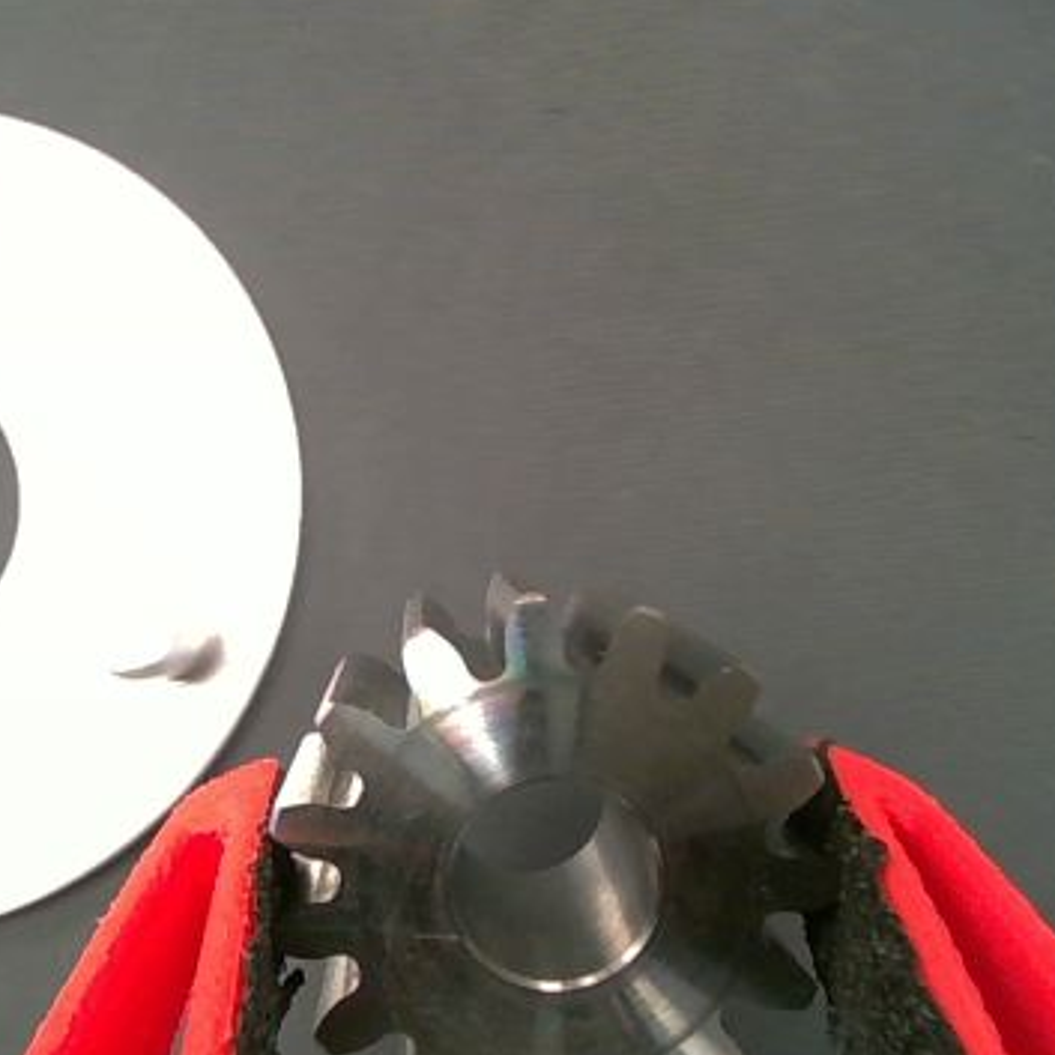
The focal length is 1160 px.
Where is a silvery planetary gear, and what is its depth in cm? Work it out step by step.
Position in the image: (545, 853)
Edge pixels: (273, 822), (768, 921)
Size in pixels = sqrt((768 - 273)**2 + (921 - 822)**2) = 505 px
True size ~ 3.8 cm
Distance = focal length * true size / size in pixels = 1160 * 3.8 / 505 = 8.7 cm
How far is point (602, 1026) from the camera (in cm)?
8.6
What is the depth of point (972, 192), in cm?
19.3
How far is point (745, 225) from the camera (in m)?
0.194
